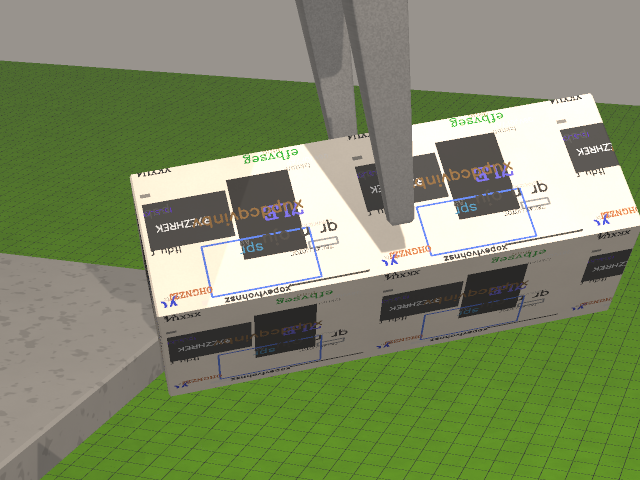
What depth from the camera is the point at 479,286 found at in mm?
630

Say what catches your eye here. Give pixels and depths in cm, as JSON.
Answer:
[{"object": "box", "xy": [367, 282], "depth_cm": 60.3}]

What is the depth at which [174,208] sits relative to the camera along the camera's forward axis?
61.4 cm

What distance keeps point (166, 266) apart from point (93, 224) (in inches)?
128.21

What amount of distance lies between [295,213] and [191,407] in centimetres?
215.6

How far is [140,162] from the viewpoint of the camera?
173.25 inches

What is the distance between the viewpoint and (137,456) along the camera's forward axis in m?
2.54

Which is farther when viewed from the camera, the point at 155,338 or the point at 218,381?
the point at 155,338

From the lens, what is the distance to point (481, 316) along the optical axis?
2.151 feet

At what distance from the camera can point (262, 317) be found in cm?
60.9

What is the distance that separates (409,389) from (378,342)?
217.2 cm

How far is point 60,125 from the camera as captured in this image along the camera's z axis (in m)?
4.85

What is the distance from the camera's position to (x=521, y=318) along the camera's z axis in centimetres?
66.7

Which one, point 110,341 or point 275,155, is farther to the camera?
point 110,341

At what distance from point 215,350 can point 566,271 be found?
155mm

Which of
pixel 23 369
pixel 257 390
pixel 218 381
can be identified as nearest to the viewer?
pixel 218 381

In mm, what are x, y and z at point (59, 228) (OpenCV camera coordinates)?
(-667, -29, 3782)

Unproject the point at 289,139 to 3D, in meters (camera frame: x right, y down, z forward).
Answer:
(-0.096, -0.317, 4.662)
